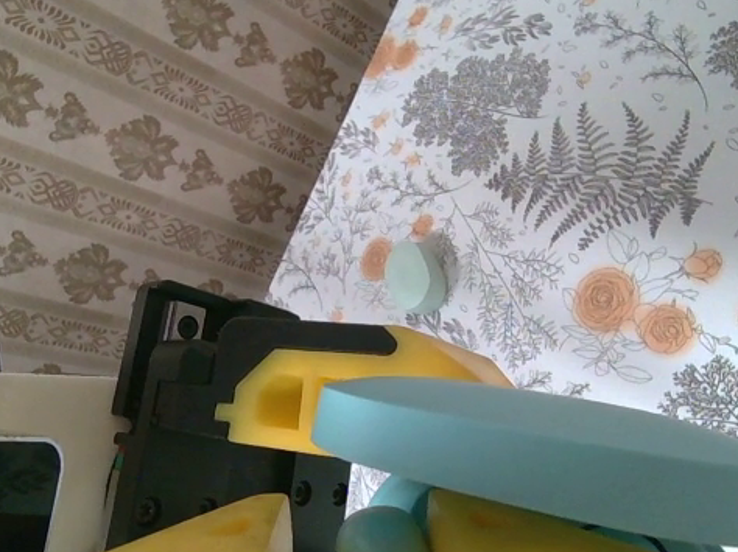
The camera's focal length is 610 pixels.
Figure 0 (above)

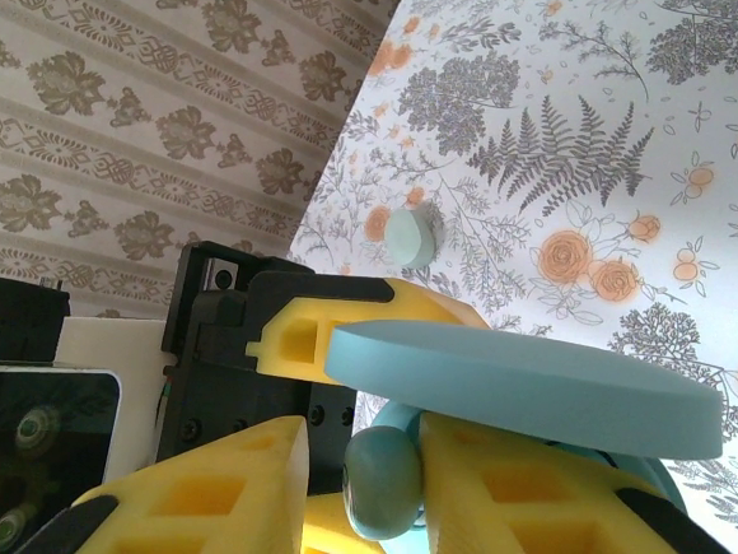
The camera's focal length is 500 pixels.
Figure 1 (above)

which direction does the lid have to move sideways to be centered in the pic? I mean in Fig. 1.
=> left
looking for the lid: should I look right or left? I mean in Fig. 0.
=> right
